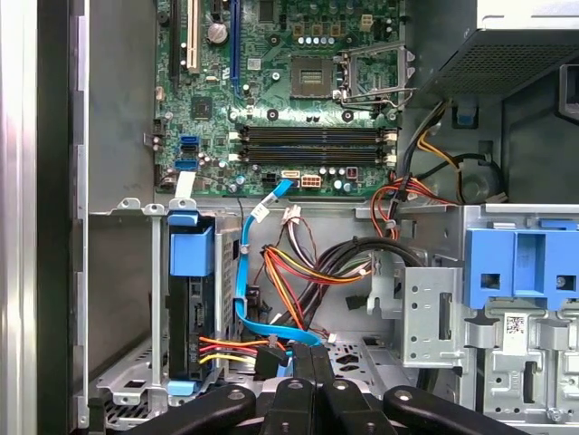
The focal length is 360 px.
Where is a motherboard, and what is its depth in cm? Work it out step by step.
Location: (276, 90)
Endpoints: (156, 98), (403, 98)
Span in the image = 403 - 156 = 247 px
Physical span ≈ 24.5 cm
Distance from the camera = focal length * physical span / span in the image = 360 * 24.5 / 247 = 35.7 cm
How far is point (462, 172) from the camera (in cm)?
36.7
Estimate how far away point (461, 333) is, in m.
0.216
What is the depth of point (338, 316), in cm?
38.1
